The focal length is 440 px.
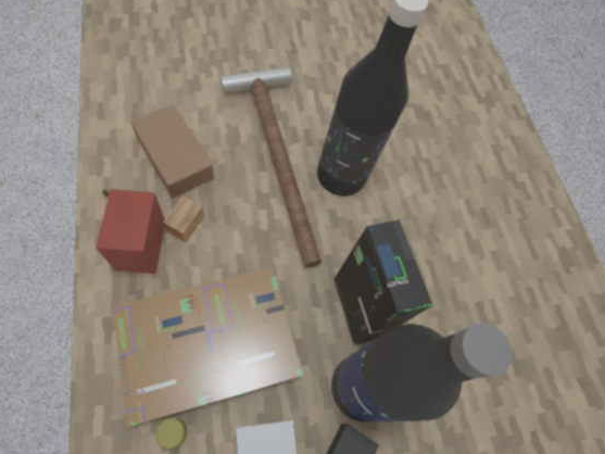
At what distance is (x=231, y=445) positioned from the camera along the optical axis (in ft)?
1.621

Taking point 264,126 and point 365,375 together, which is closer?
point 365,375

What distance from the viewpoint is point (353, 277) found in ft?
1.648

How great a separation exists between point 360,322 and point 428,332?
0.166 meters

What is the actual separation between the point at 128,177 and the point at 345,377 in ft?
1.303

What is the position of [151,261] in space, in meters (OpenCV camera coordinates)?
(-0.184, 0.041, 0.530)

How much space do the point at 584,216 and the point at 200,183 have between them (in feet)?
4.471

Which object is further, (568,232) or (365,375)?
(568,232)

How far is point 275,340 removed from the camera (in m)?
0.523

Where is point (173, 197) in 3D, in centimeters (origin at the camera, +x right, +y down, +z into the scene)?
(-17.9, -4.2, 60.2)

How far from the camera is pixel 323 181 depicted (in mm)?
633

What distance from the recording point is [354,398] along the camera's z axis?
435mm

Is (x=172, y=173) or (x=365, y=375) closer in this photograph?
(x=365, y=375)

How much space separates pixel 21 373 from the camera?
106.8cm

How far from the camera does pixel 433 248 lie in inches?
24.62

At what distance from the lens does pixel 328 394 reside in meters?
0.529

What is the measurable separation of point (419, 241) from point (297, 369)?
252 mm

